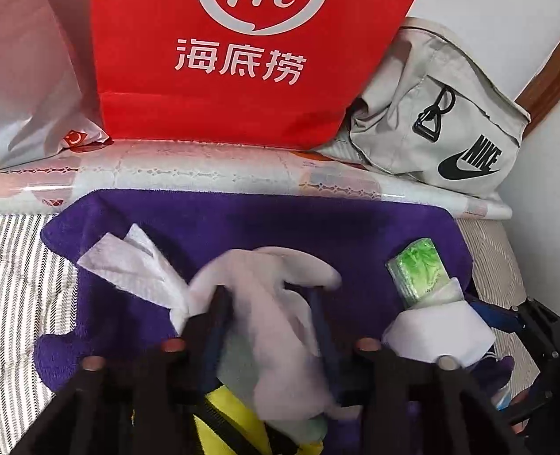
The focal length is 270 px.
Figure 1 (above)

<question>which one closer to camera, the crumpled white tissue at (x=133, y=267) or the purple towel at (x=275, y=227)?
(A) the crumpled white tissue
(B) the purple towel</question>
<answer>A</answer>
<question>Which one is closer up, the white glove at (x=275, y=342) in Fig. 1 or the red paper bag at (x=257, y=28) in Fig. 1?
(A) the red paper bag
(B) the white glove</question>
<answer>B</answer>
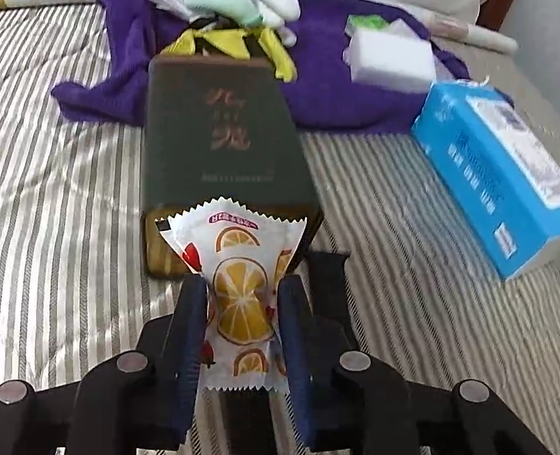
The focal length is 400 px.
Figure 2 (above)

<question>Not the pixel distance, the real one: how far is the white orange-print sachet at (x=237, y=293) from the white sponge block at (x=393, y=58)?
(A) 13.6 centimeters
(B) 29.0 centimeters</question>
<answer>B</answer>
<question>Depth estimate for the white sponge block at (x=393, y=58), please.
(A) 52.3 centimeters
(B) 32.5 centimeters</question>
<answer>B</answer>
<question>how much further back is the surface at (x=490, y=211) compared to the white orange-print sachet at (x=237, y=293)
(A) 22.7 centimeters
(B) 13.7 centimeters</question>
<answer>B</answer>
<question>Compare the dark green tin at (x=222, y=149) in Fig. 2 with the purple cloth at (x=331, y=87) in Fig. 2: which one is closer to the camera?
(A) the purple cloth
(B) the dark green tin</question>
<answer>B</answer>
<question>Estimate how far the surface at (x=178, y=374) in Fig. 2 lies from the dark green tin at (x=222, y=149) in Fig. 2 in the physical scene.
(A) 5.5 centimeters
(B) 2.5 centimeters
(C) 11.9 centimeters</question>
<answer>C</answer>
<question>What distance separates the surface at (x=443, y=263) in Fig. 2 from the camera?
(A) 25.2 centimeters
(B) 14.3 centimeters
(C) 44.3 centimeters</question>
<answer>A</answer>
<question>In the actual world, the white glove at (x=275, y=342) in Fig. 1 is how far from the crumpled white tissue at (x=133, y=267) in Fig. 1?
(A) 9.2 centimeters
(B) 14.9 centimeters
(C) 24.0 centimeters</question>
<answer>A</answer>
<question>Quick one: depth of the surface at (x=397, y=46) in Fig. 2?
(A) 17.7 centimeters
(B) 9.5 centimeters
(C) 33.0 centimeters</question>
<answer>C</answer>
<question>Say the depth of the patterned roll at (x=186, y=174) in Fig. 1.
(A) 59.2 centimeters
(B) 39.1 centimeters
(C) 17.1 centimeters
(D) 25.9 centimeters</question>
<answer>C</answer>
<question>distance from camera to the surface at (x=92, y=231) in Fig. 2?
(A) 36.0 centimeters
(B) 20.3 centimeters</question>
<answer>B</answer>
